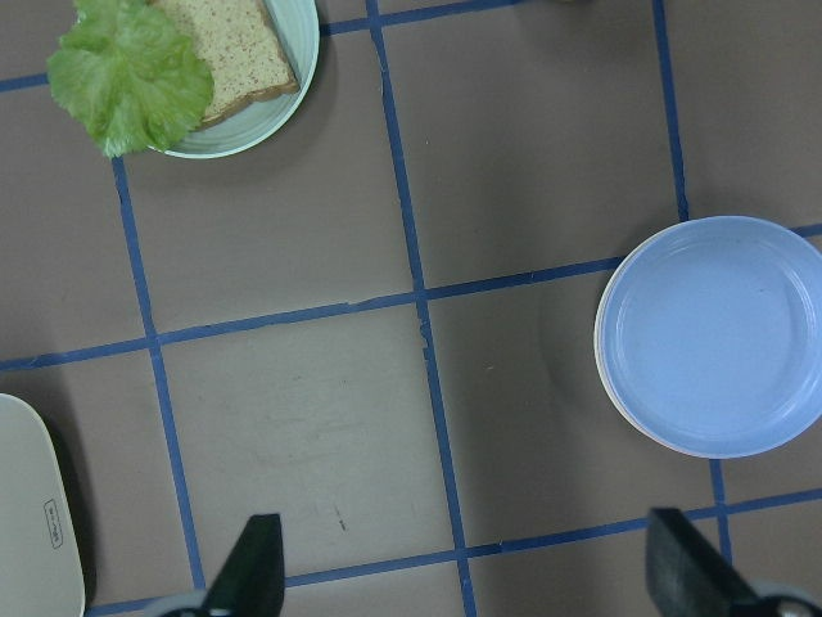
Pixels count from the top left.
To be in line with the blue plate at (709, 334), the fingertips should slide 25 cm to the right.
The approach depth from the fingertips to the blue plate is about 37 cm.
